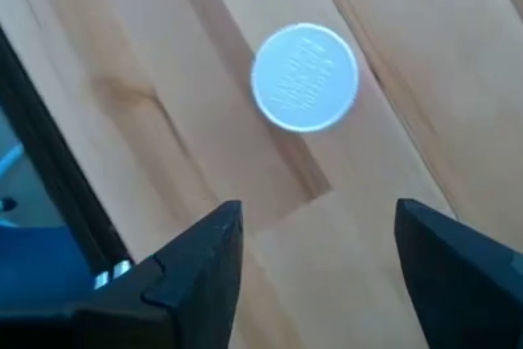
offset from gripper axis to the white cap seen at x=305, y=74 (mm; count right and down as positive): [-6, -34]
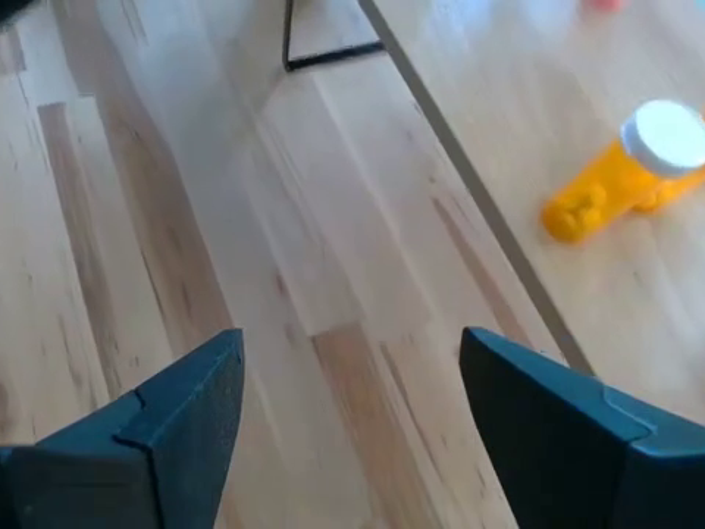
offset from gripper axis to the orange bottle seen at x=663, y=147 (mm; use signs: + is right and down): [101, -38]
